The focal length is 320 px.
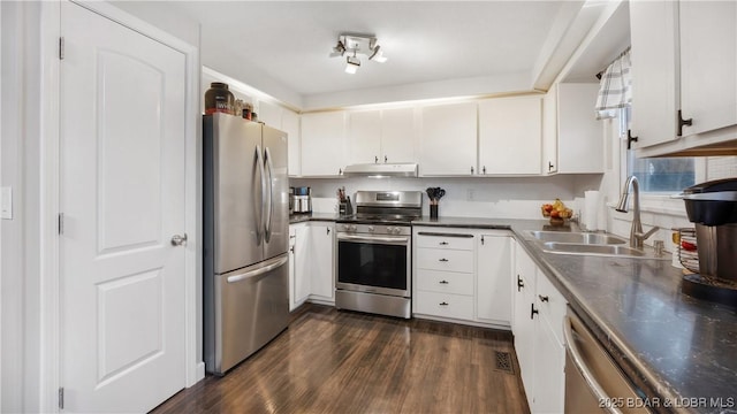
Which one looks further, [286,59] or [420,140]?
[420,140]

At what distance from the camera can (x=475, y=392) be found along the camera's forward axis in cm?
194

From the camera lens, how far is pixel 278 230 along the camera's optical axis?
2.60m

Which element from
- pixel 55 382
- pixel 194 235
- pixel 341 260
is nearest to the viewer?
pixel 55 382

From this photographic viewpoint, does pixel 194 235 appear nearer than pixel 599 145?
Yes

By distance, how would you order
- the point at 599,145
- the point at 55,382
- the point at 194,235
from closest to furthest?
the point at 55,382, the point at 194,235, the point at 599,145

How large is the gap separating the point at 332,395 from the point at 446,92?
283 centimetres

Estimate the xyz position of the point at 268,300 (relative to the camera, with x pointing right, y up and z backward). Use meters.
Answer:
(-0.78, -0.73, -2.49)

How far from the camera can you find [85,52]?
4.82 ft

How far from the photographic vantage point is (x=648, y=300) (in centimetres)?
88

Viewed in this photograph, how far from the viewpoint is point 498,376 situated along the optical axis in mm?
2107

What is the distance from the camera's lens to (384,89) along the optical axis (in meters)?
3.43

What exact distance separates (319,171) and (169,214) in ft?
6.68

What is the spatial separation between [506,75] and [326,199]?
2.42 metres

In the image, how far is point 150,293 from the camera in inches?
69.8

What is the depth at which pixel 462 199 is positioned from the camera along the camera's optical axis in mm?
3533

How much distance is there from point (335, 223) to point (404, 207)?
2.76 ft

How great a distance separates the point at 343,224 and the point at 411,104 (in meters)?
1.48

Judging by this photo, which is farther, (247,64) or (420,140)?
(420,140)

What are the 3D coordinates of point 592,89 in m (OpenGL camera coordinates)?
(1.73, 0.91, -2.46)

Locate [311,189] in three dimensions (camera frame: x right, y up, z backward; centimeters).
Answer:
(-74, 23, -413)

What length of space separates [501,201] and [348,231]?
1.67 metres

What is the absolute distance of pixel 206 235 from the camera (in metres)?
2.11
